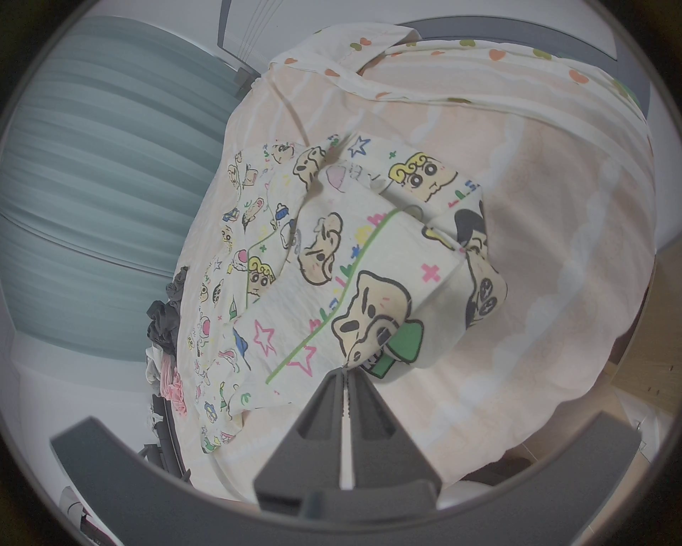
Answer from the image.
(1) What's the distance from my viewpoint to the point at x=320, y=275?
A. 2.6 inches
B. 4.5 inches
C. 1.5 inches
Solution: B
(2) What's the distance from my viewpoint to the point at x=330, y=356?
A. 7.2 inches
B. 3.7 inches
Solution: B
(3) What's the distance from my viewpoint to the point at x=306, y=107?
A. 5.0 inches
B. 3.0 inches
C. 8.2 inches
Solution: C
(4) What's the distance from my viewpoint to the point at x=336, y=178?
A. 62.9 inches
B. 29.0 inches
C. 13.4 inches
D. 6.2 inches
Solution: D
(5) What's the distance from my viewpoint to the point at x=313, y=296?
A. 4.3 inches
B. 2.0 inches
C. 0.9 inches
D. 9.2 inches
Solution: A
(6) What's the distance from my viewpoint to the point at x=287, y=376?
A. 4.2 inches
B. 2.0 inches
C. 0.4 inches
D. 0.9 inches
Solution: A
